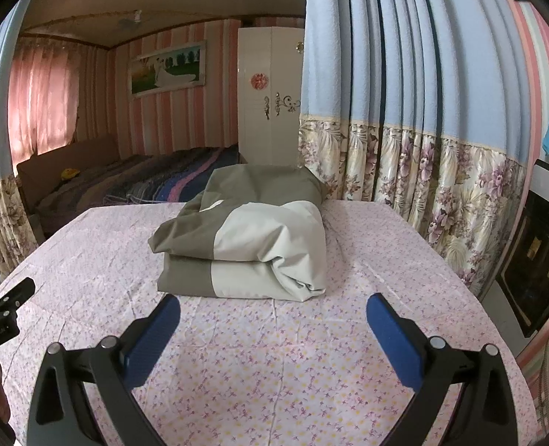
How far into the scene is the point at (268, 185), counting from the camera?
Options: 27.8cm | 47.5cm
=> 47.5cm
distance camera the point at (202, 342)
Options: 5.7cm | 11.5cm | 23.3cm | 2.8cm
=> 23.3cm
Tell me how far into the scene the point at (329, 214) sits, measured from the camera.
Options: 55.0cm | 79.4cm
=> 55.0cm
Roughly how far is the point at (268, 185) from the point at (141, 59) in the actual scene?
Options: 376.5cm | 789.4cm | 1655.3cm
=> 376.5cm
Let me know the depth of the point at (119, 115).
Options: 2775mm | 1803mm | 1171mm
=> 2775mm
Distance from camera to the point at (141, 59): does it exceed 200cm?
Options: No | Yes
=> Yes
